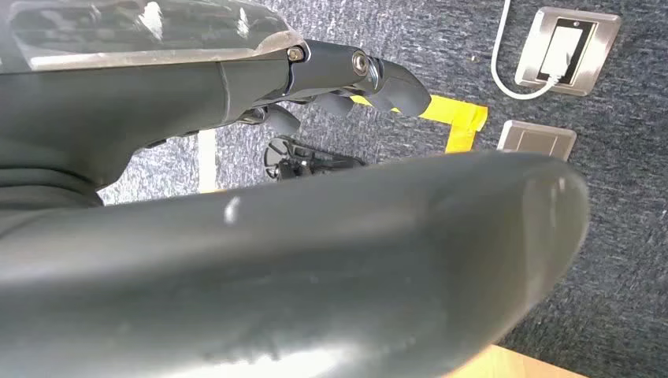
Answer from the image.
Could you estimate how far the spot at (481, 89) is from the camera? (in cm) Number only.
61
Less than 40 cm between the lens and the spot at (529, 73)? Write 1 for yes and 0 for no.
0
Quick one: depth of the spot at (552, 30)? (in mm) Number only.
552
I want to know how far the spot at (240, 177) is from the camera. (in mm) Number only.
807
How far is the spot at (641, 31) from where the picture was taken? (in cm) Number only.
53
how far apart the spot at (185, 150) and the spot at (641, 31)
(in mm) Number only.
911
